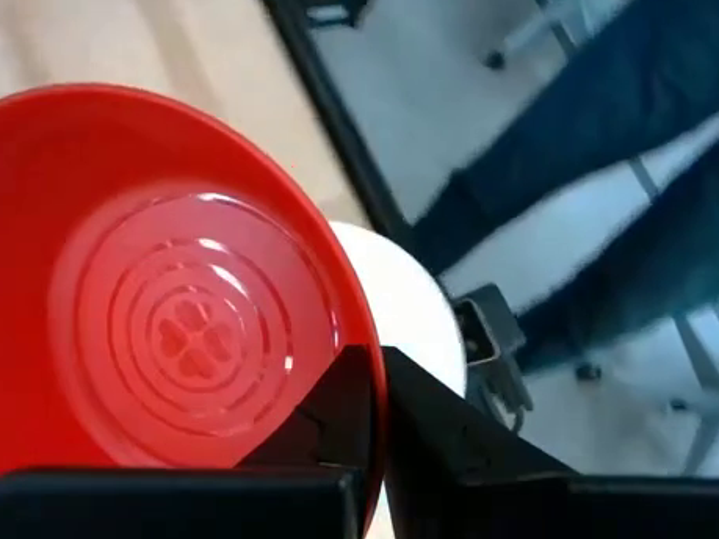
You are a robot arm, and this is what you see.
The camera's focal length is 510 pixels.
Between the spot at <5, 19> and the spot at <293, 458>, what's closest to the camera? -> Of the spot at <5, 19> and the spot at <293, 458>, the lower depth value goes to the spot at <293, 458>.
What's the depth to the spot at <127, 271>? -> From the viewpoint of this photo, the spot at <127, 271> is 12.7 cm away.
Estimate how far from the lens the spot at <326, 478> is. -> Seen from the camera, the spot at <326, 478> lies at a depth of 3.5 cm.
